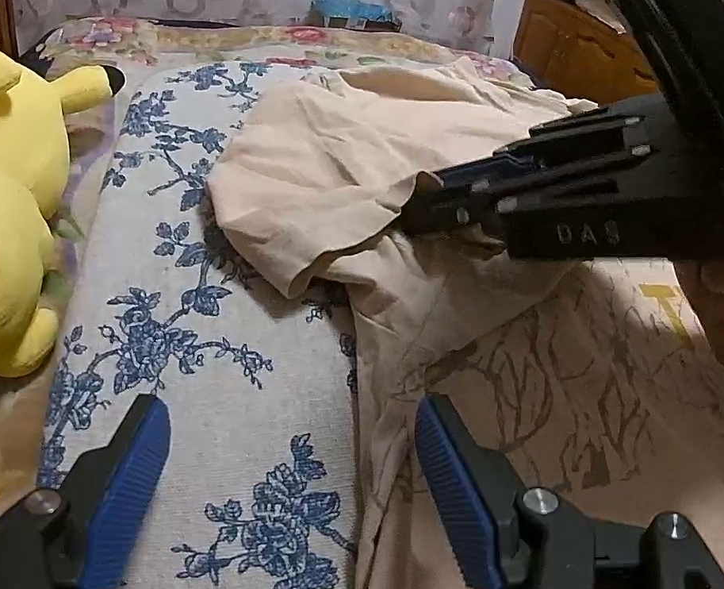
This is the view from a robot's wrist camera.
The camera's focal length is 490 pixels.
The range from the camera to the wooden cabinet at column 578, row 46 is 1750 mm.
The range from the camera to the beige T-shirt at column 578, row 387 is 169 mm.
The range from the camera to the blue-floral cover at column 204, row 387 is 145 mm.
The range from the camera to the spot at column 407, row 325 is 163 mm.
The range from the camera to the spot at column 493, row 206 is 158 mm.
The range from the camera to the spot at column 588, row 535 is 70 mm.
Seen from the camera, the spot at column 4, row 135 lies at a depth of 374 mm.
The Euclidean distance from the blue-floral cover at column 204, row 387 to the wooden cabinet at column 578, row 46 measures 2174 mm.
